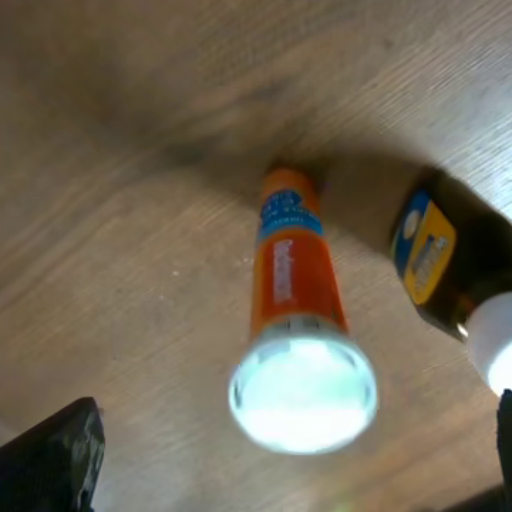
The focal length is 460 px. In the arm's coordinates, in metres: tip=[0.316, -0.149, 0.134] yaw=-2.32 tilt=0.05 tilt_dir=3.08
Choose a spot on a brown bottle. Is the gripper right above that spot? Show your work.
Brown bottle: pixel (464, 270)
Where the gripper would land: (280, 392)
Error right in the image ≈ 0.064 m
Error up in the image ≈ -0.003 m
Image right, in the arm's axes = (cos(yaw), sin(yaw)) = (cos(-2.32), sin(-2.32)) = (-0.681, -0.732)
Image up, in the arm's axes = (-sin(yaw), cos(yaw)) = (0.732, -0.681)
Move = error right × image right + error up × image up = 0.064 × (-0.681, -0.732) + (-0.003) × (0.732, -0.681) = (-0.046, -0.045) m
Target = tip + move = (0.316, -0.149) + (-0.046, -0.045) = (0.270, -0.194) m
Distance to move = √((-0.046)² + (-0.045)²) = 0.064 m
Lined up (within 0.02 m)? 0.064 ≥ 0.02, so no
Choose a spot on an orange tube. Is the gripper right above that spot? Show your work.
Orange tube: pixel (289, 278)
Where the gripper would land: (280, 392)
Error right in the image ≈ 0.003 m
Error up in the image ≈ 0.011 m
Image right, in the arm's axes = (cos(yaw), sin(yaw)) = (cos(-2.32), sin(-2.32)) = (-0.681, -0.732)
Image up, in the arm's axes = (-sin(yaw), cos(yaw)) = (0.732, -0.681)
Move = error right × image right + error up × image up = 0.003 × (-0.681, -0.732) + 0.011 × (0.732, -0.681) = (0.006, -0.010) m
Target = tip + move = (0.316, -0.149) + (0.006, -0.010) = (0.322, -0.159) m
Distance to move = √(0.006² + (-0.010)²) = 0.012 m
Lined up (within 0.02 m)? 0.012 < 0.02, so yes
